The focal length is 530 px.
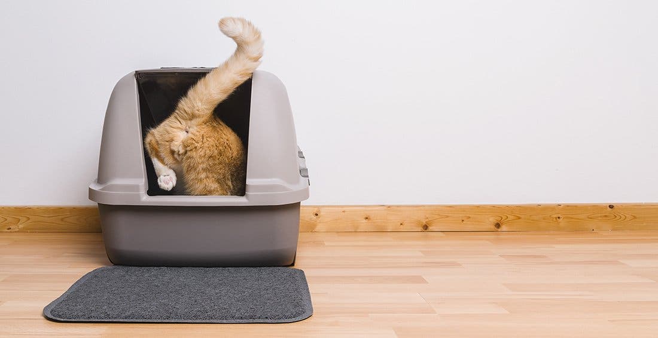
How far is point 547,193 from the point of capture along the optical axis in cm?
201

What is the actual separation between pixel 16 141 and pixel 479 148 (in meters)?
1.69

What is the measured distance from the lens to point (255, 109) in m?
1.38

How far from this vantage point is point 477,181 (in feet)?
6.51

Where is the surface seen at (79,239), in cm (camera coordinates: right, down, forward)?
(-86, 24, 181)

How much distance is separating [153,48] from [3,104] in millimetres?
574

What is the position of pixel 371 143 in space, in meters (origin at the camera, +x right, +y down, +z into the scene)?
(0.16, -0.09, 1.96)

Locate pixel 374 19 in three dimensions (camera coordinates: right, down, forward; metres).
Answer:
(0.16, -0.55, 1.91)

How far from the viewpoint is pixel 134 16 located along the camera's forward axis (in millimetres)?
1858

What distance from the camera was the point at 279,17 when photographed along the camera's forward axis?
1888 mm

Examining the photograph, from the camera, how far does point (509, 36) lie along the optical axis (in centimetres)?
195

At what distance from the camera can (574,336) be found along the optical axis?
3.16 feet

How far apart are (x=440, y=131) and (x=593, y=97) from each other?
1.96 ft

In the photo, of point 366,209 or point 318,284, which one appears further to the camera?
point 366,209

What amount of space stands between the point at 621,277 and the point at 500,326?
1.79 feet

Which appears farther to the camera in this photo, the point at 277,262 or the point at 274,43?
the point at 274,43

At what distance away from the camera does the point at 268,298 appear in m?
1.14

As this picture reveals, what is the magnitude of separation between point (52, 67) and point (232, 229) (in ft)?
3.35

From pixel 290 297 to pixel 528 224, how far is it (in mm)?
1202

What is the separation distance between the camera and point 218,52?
1875 mm
